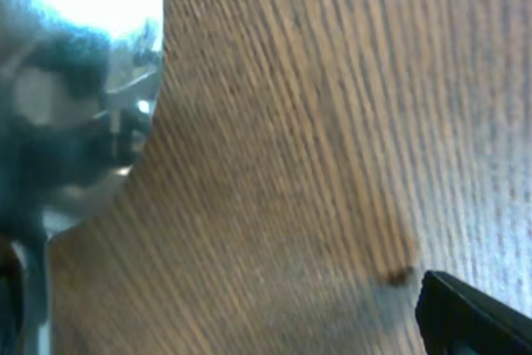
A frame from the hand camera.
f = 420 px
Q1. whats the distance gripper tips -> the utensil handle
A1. 4.6 centimetres.

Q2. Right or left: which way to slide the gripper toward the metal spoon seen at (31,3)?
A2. Left.

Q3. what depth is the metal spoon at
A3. 6.8 centimetres.

